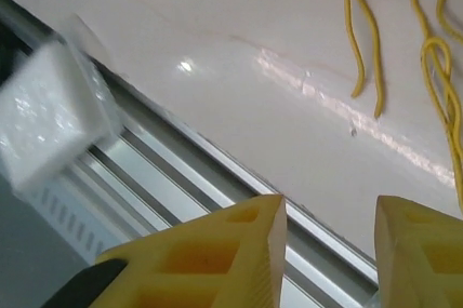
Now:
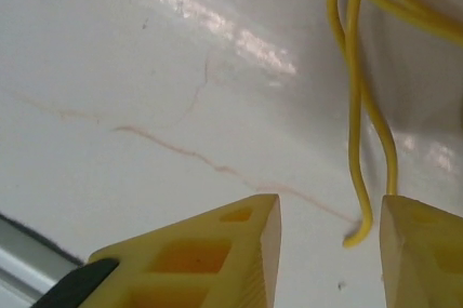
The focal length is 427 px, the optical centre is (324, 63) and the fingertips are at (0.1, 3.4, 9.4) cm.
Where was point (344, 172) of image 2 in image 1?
[349, 46]
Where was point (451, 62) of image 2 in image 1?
out of view
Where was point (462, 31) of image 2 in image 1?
out of view
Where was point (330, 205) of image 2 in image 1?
[342, 71]
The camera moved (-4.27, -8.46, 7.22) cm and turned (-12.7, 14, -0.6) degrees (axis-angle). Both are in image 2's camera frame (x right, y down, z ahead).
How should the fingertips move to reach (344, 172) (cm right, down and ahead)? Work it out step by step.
Same point in image 1: (349, 46)
Lens distortion: small
Corrected for the turn = (349, 46) rotated by (12.7, -14, 0.6) degrees = (243, -53)
Disparity in y = -53 - 172 = -225 px
Pixels from centre = -53 - 63 = -116 px
Depth = (focal length * move down - pixels from centre * move ahead) / disparity = (427 * (-8.46) - (-116) * 7.22) / (-225) = (-3612.42 - (-837.52)) / (-225) = -2774.9 / (-225) = 12.3 cm
Right of the camera = (x - centre x) * depth / focal length = (344 - 324) * 12.3 / 427 = 0.6 cm
Down from the camera = (y - centre y) * depth / focal length = (172 - 63) * 12.3 / 427 = 3.1 cm
Offset = (right, down, depth) - fingertips = (0.6, 3.1, 12.3) - (0.1, 3.4, 9.4) = (0.5, -0.3, 2.9) cm
Between the fingers? no
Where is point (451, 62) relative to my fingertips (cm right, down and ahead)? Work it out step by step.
Same point in image 1: out of view, so can't triangulate
Depth by eye ~ 10.5 cm
Right of the camera = (x - centre x) * depth / focal length = (451 - 324) * 10.5 / 427 = 3.1 cm
Down from the camera = (y - centre y) * depth / focal length = (62 - 63) * 10.5 / 427 = 0.0 cm
Offset = (right, down, depth) - fingertips = (3.1, 0.0, 10.5) - (0.1, 3.4, 9.4) = (3.0, -3.4, 1.1) cm
Between the fingers? no
